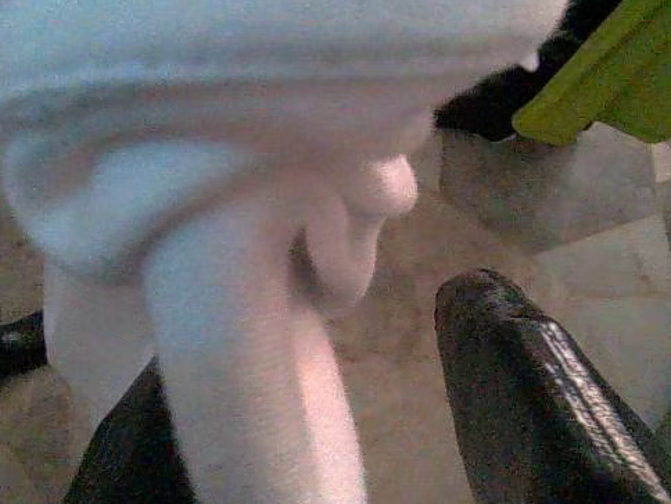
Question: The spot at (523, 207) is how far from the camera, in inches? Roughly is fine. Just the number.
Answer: 38

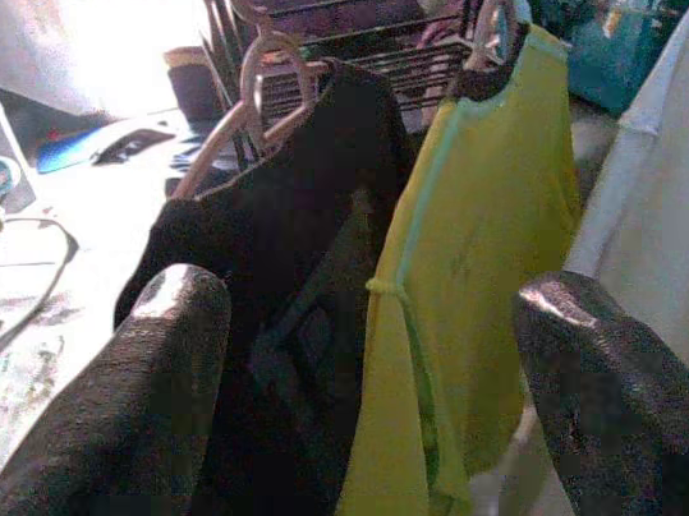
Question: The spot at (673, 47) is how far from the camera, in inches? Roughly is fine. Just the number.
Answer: 14

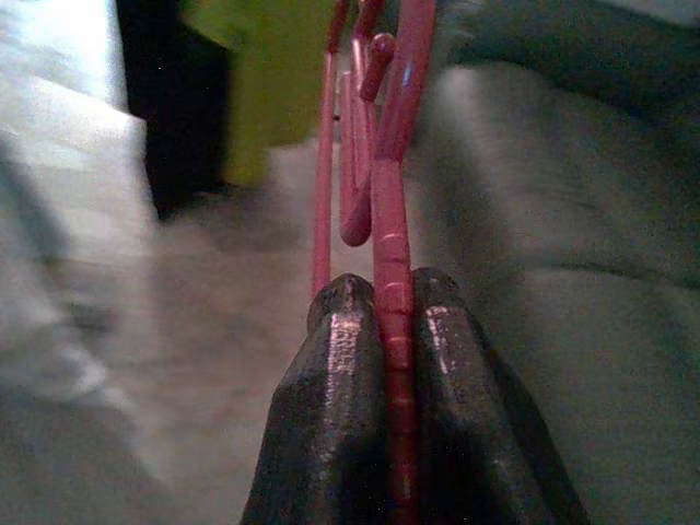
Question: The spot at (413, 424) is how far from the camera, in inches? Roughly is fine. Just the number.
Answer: 3

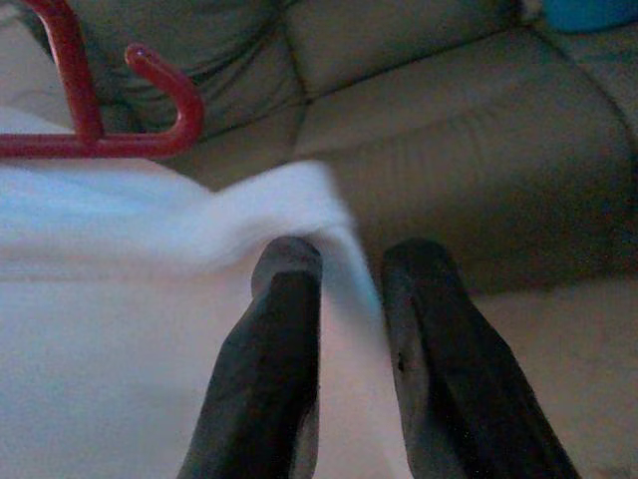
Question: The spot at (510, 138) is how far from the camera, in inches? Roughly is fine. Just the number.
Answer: 23

